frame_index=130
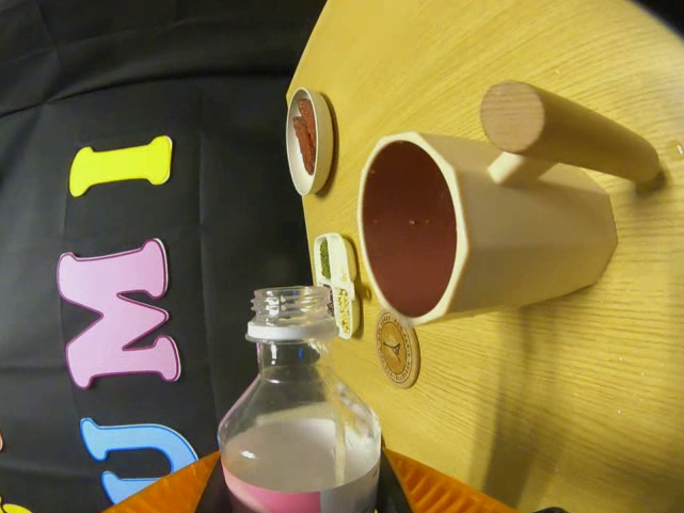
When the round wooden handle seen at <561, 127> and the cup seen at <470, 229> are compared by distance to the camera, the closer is the round wooden handle.
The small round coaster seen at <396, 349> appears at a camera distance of 34.2 centimeters.
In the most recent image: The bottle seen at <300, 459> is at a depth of 9.1 centimeters.
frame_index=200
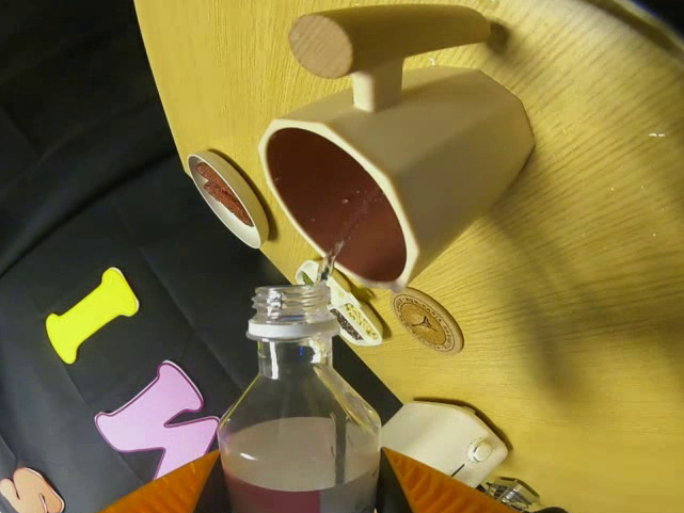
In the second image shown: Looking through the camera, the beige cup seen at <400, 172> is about 10.0 centimeters away.
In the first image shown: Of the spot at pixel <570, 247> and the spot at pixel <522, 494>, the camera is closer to the spot at pixel <570, 247>.
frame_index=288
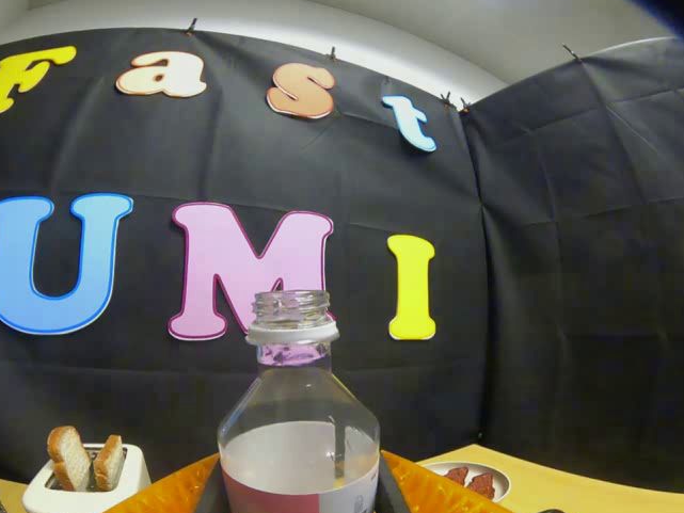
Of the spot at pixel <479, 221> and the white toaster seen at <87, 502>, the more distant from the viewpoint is the spot at pixel <479, 221>.
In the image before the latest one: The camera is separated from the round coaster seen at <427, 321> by 33.6 centimeters.
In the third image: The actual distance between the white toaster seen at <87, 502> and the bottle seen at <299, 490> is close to 26.7 centimeters.
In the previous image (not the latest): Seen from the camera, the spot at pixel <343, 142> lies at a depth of 10.1 centimeters.
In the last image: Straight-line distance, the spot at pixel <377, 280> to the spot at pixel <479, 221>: 56.4 centimeters.
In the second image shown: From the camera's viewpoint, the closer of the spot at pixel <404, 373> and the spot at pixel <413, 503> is the spot at pixel <413, 503>.
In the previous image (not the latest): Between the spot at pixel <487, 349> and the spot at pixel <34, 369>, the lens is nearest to the spot at pixel <487, 349>.
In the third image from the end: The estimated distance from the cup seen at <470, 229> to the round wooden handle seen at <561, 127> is 4.6 centimeters.
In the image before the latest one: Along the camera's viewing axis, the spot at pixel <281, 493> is 8.6 centimeters out.
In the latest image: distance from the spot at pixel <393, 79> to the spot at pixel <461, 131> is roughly 36.7 centimeters
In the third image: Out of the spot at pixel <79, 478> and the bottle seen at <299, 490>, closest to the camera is the bottle seen at <299, 490>.
